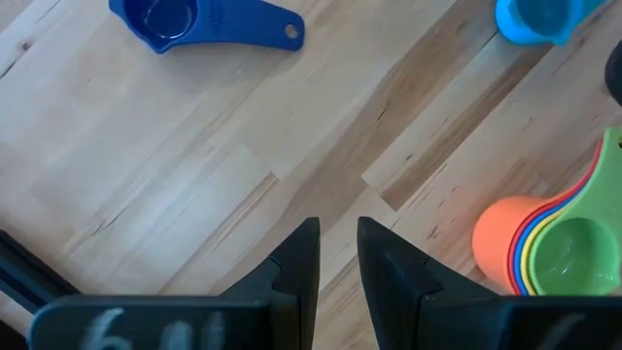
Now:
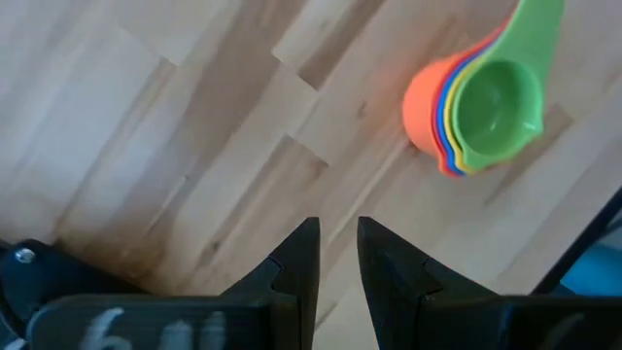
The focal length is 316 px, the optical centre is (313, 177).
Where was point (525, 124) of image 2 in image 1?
[601, 274]
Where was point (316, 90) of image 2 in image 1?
[394, 211]
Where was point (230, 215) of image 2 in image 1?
hidden
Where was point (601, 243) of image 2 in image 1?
out of view
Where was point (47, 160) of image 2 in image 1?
[158, 246]
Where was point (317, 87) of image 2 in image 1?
[396, 209]
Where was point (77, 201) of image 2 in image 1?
[173, 284]
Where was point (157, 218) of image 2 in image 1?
hidden
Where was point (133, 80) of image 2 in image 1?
[243, 187]
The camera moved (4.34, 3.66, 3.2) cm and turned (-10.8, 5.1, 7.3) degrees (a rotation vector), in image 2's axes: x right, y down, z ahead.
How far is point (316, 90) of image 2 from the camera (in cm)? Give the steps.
Match in image 1: (394, 211)
Lens distortion: small
Corrected for the turn = (394, 211) rotated by (10.8, -5.1, -7.3) degrees = (364, 143)
Disparity in y = 143 - 90 = 53 px
Pixels from centre = 143 - 177 = -34 px
Depth = (focal length * move down - pixels from centre * move ahead) / disparity = (316 * 3.66 - (-34) * 3.2) / 53 = (1156.56 - (-108.8)) / 53 = 1265.36 / 53 = 23.9 cm
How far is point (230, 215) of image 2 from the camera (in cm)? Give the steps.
Match in image 1: hidden, so can't triangulate
Depth by eye ≈ 25.2 cm
